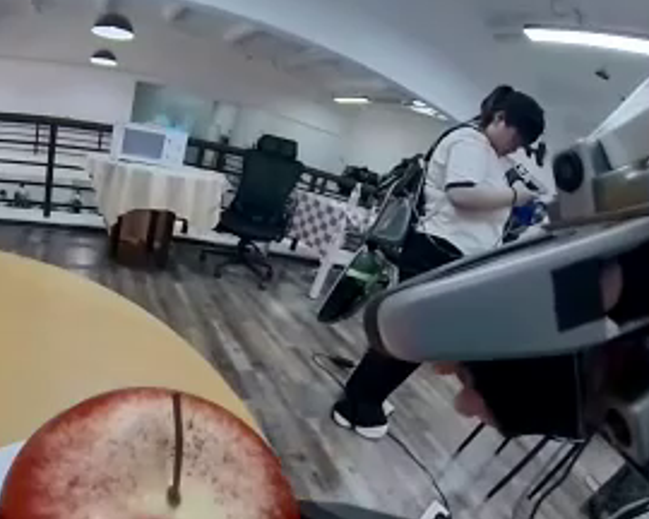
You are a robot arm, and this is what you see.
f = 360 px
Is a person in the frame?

Yes.

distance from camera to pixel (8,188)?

Approximately 2.44 m.

